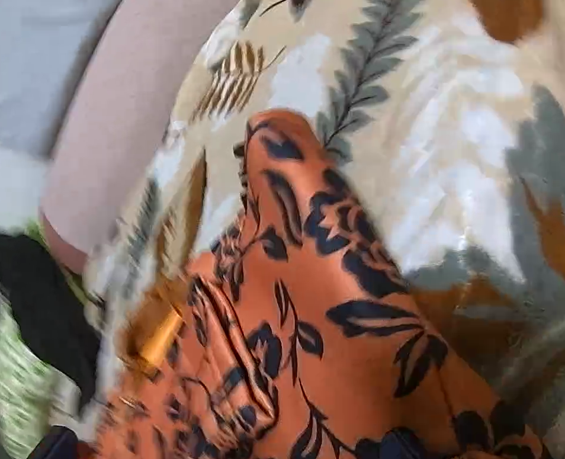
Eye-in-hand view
Measure how far the surface at 177,176 and the surface at 406,374 are from each other.
(A) 37.4 cm (B) 60.9 cm
A

Estimate the camera's range to the surface at 140,354.
(A) 31.0 cm (B) 8.5 cm (C) 16.3 cm (D) 58.9 cm
A

depth check: the surface at 480,400 vs the surface at 177,176, which is farther
(A) the surface at 177,176 (B) the surface at 480,400
A

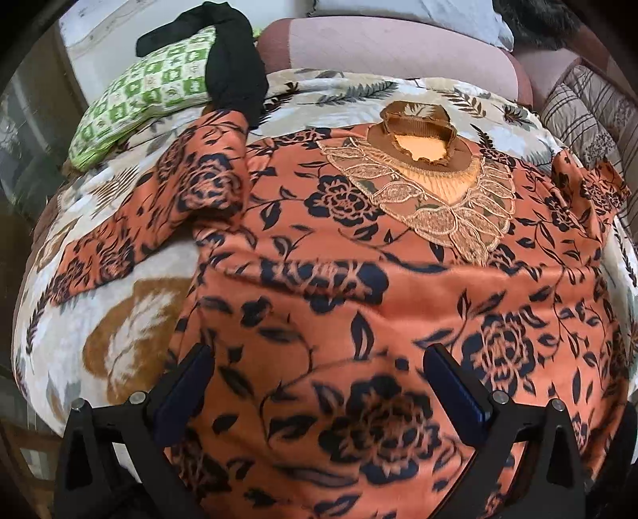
Measure how far the surface at 330,189 and the surface at 140,272 are from each other.
(A) 20.5 cm (B) 44.3 cm
A

Estimate the camera's range to the surface at 140,272.
(A) 28.1 cm (B) 18.8 cm
B

depth check: the surface at 132,180 vs the surface at 121,236, which is farther
(A) the surface at 121,236 (B) the surface at 132,180
B

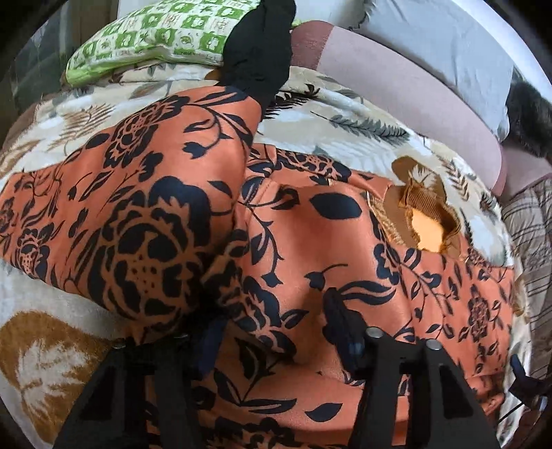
Measure how far the surface at 257,348 and the surface at 163,384 are from each other.
(A) 6.7 cm (B) 38.9 cm (C) 12.0 cm (D) 21.6 cm
A

Estimate the camera's range to the surface at 163,384.
(A) 4.8 cm (B) 0.5 cm (C) 2.2 cm (D) 1.0 cm
A

depth check: the surface at 257,348 vs the surface at 275,59, which is farther
(A) the surface at 257,348 (B) the surface at 275,59
B

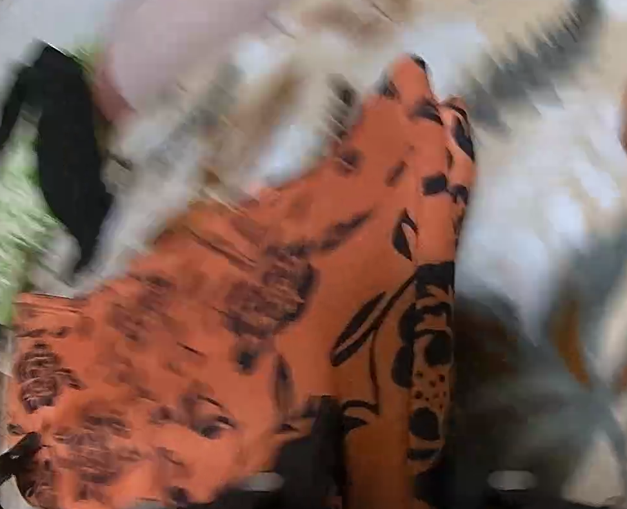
Measure how far the surface at 509,160 and the surface at 268,283 are from each other.
(A) 16.2 cm (B) 7.9 cm (C) 33.2 cm (D) 3.8 cm
A

Estimate the camera's range to the surface at 509,160.
(A) 35.5 cm (B) 20.3 cm (C) 11.7 cm (D) 61.8 cm
B

depth check: the surface at 177,90 vs the surface at 235,299, which is farther
(A) the surface at 177,90 (B) the surface at 235,299
A

